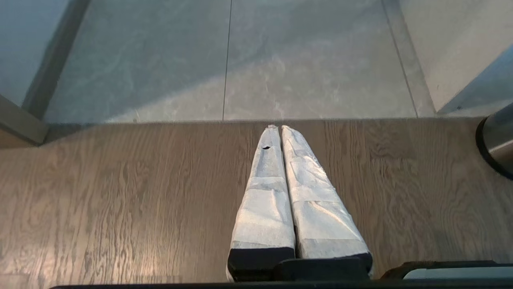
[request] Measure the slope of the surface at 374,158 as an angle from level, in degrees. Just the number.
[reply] 0
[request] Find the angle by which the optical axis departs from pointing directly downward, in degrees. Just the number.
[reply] 26
